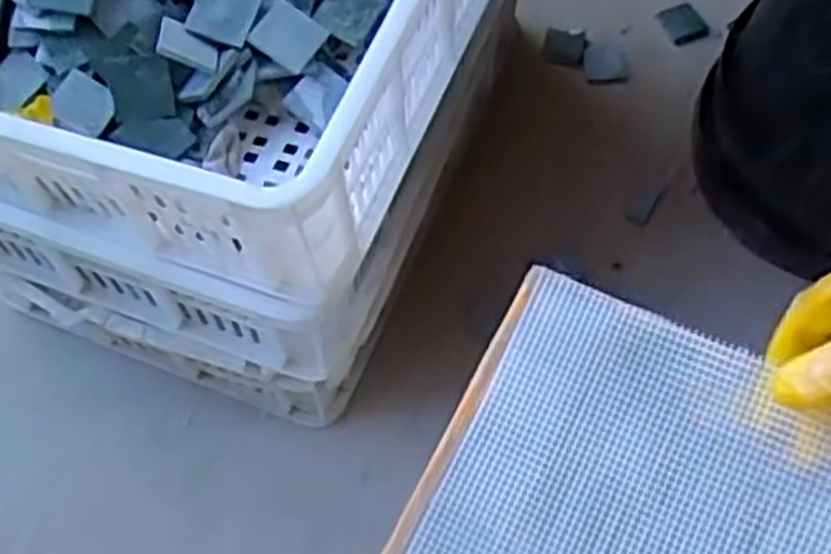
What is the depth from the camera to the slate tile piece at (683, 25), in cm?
119.0
